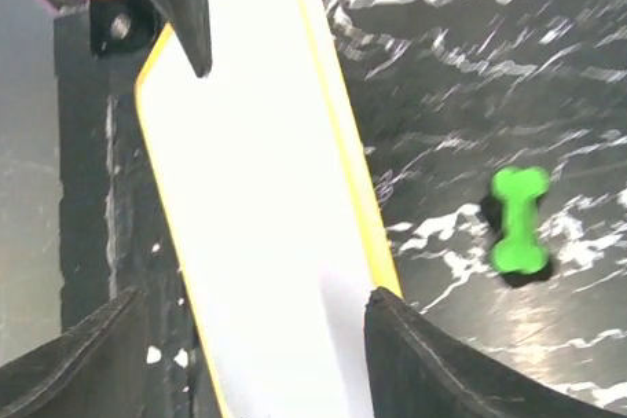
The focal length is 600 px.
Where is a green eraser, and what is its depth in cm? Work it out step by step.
Pixel: (519, 184)
Endpoints: (519, 168), (519, 272)
Span in the image = 272 - 168 = 104 px
Real span ≈ 7.3 cm
Distance = focal length * real span / span in the image = 600 * 7.3 / 104 = 42.1 cm
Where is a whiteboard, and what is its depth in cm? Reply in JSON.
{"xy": [252, 140], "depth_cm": 25.1}
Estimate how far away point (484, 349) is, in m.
0.428
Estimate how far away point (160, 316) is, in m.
0.508
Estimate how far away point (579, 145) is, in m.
0.432
